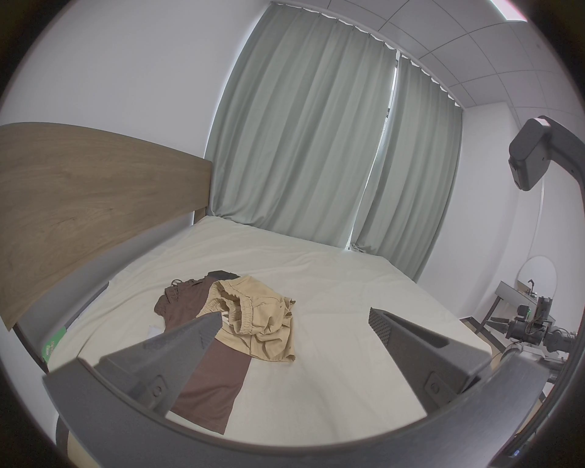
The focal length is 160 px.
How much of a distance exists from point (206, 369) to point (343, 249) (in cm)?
151.9

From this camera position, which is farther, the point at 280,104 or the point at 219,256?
the point at 280,104

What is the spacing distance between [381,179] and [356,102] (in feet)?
2.632

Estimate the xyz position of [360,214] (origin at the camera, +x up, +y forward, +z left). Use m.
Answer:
(0.198, 1.535, -0.696)

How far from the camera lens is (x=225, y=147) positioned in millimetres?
1169

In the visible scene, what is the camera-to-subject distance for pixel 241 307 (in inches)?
14.63

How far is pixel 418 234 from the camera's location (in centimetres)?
164.6

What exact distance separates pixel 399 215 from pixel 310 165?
115.9 cm

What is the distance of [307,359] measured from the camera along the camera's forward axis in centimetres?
38.3

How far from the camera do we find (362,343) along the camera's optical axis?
1.560 ft

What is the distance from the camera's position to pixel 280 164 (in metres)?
1.293

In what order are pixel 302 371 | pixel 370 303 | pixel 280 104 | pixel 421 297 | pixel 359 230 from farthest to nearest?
pixel 359 230, pixel 280 104, pixel 421 297, pixel 370 303, pixel 302 371

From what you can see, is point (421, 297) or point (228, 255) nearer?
point (228, 255)

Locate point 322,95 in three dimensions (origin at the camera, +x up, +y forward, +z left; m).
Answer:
(1.250, 1.128, -0.276)

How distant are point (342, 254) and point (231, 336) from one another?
1.239 metres

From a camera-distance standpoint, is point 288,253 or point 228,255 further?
point 288,253

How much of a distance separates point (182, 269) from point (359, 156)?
1.609 metres

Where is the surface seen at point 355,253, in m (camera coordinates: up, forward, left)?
(-0.194, 1.568, -0.655)

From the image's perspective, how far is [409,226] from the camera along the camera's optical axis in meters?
1.626

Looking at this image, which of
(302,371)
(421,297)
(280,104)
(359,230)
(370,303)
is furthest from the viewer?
(359,230)

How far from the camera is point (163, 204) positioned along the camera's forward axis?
2.208 ft

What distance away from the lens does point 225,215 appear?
1.361 meters

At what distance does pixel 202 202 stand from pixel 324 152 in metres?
1.136
